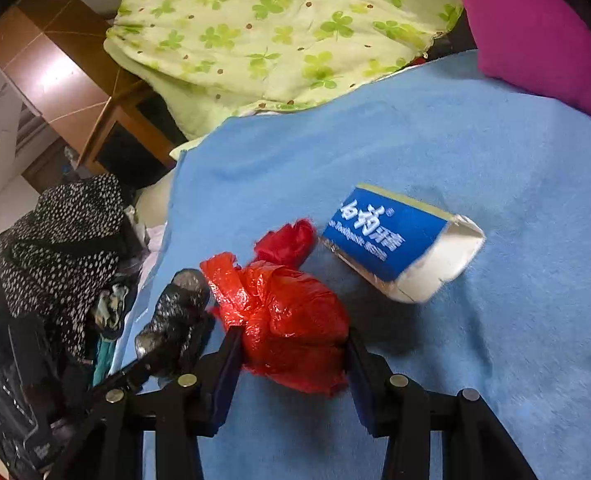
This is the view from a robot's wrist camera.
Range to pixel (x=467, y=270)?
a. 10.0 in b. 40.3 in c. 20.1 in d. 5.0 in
d
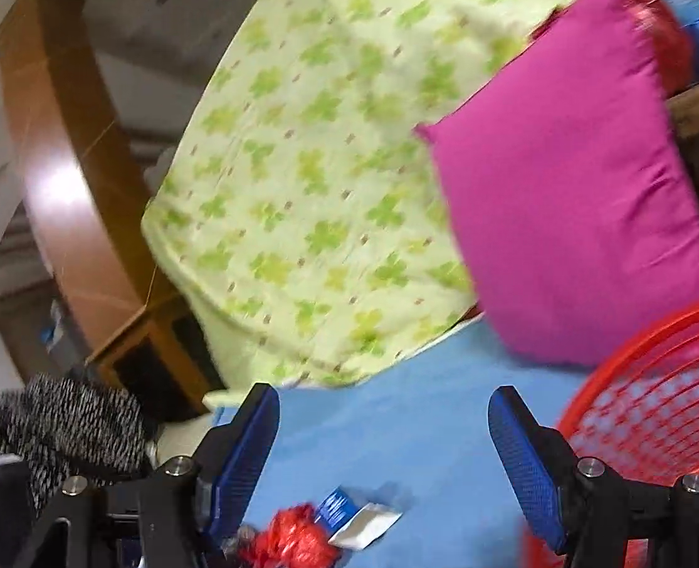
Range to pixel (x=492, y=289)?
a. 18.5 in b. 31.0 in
a
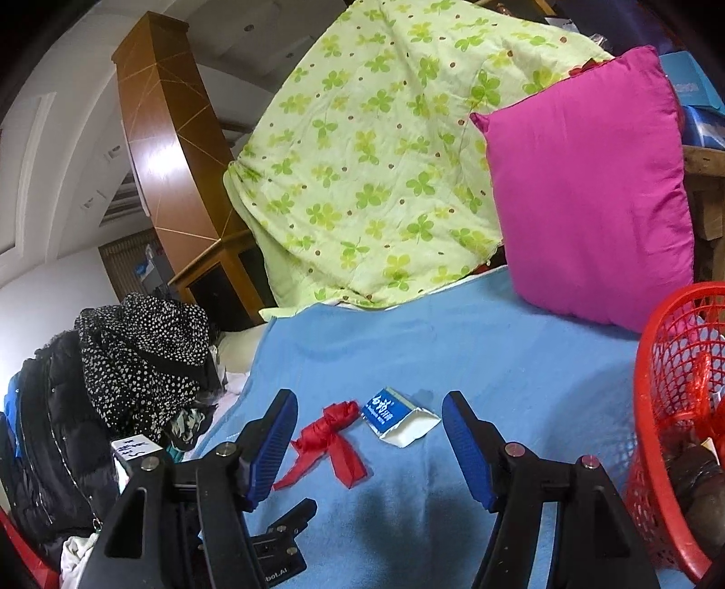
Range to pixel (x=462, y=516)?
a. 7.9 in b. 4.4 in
a
